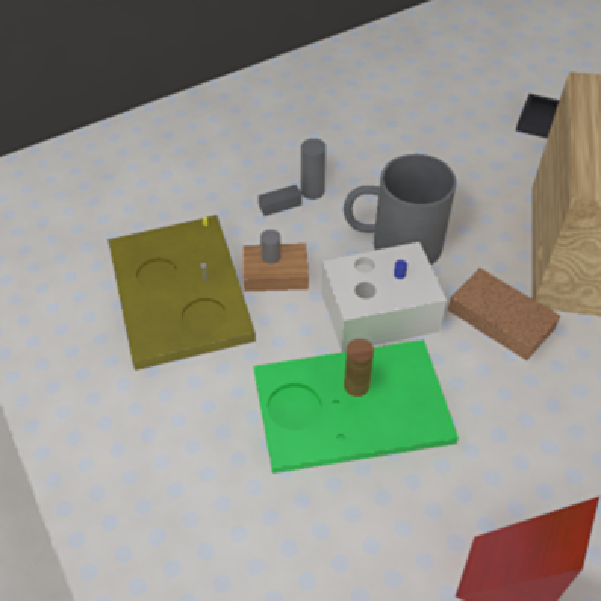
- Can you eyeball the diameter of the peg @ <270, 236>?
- 2.2 centimetres
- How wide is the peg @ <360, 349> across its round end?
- 2.6 centimetres
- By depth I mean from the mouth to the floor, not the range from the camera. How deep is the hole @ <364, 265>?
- 1.1 centimetres
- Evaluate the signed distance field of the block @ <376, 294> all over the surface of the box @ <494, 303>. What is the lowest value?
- 1.8 centimetres
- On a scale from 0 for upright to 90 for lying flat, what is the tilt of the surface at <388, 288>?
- 90°
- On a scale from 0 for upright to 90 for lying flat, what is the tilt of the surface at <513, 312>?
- 90°
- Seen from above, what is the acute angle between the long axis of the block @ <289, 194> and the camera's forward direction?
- 68°
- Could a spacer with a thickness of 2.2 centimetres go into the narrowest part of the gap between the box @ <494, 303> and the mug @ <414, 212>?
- yes
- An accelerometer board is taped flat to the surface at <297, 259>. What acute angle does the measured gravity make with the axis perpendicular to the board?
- 0°
